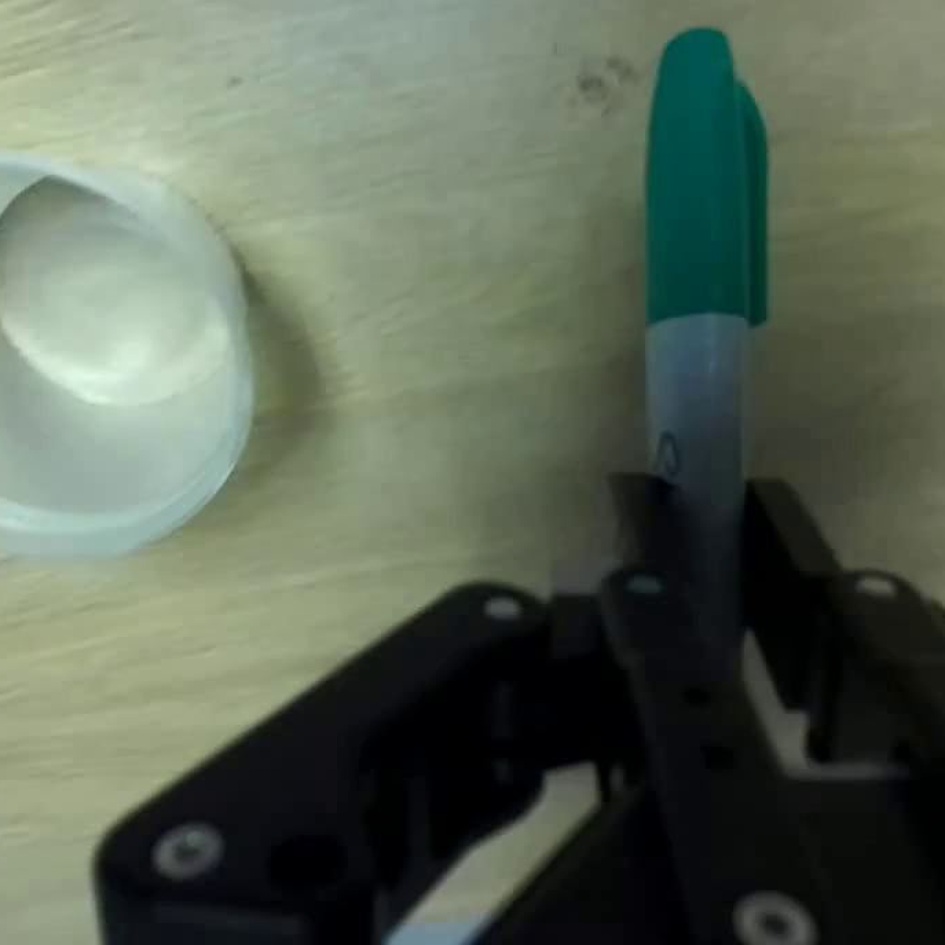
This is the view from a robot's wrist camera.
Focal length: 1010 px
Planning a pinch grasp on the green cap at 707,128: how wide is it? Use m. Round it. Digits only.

0.02

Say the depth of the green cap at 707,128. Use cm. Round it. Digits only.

17

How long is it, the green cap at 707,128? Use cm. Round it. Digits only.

5

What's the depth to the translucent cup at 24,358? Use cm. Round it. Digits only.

34

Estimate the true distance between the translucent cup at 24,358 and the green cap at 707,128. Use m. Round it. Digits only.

0.26

